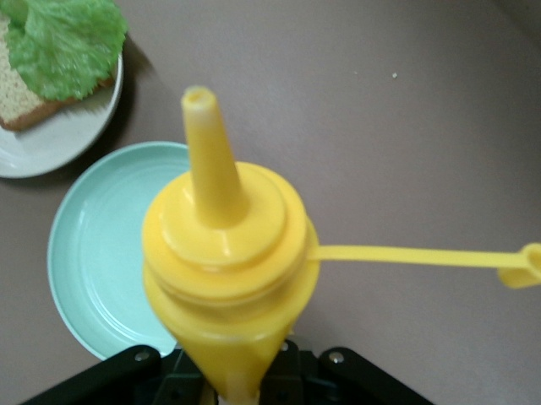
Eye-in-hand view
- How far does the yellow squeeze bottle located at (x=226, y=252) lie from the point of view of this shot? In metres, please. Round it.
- 0.06 metres
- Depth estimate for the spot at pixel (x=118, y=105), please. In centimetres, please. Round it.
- 32 centimetres
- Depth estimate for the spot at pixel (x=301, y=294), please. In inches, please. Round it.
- 3 inches
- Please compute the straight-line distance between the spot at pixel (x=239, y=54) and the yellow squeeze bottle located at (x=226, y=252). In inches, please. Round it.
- 12 inches
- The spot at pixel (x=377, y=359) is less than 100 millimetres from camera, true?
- no
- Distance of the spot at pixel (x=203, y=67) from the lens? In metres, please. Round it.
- 0.32 metres
